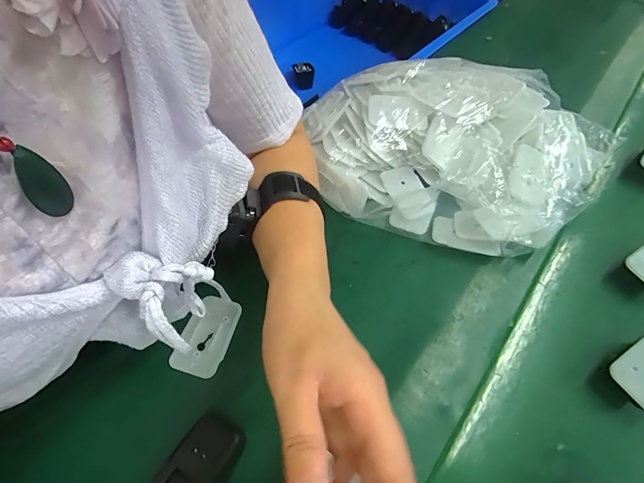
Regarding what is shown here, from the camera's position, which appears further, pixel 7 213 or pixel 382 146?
pixel 382 146

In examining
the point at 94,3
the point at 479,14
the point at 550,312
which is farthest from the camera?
the point at 479,14

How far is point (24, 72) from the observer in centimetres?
13.3

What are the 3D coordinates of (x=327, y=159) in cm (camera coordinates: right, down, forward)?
(0.7, -9.1, 35.2)

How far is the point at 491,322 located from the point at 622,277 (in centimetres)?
14.8

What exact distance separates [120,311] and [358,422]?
0.153 metres

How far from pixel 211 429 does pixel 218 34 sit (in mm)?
275

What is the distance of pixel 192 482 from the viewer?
8.22 inches

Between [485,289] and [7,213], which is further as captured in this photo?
[485,289]

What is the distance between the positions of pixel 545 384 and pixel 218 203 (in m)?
0.301

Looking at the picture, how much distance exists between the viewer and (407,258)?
0.333 metres

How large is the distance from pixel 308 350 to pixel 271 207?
123 mm

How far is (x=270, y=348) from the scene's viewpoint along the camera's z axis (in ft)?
0.559

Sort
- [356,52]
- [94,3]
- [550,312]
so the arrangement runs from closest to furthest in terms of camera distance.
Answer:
[94,3], [550,312], [356,52]

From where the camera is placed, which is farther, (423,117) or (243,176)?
(423,117)

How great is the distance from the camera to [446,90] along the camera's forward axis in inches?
14.49

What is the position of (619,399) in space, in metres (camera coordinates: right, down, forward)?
(0.242, 0.128, 0.257)

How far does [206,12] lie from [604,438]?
1.371 feet

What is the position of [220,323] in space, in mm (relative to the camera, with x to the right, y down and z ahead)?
(-94, 76, 295)

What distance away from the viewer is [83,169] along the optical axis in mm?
155

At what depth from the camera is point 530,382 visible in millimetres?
269

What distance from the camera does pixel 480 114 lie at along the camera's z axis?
34.7 centimetres

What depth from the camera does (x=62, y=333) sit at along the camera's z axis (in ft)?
0.568
